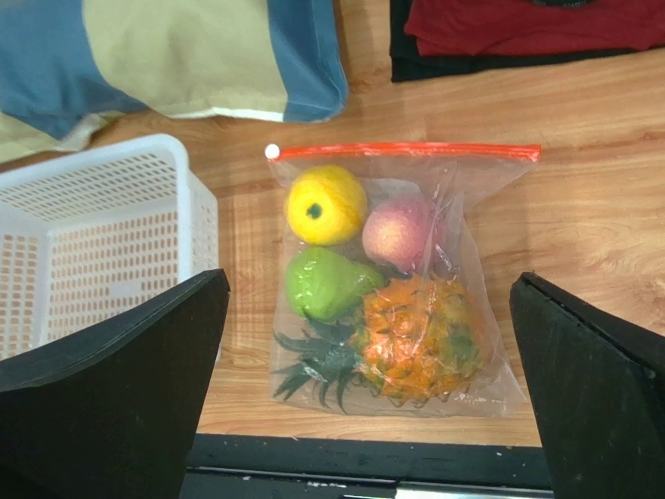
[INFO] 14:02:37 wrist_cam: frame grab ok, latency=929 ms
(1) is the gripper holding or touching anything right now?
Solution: It doesn't look like it's holding anything; the jaws are open on either side of the bag.
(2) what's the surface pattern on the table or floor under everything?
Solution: light brown wood grain
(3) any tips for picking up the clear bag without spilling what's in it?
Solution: Check that the zip is fully closed, then lift gently and support it from below, since the plastic is thin and the contents can shift.
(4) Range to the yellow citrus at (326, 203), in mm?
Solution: 432
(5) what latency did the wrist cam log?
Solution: The wrist cam logged a latency of 929 ms.
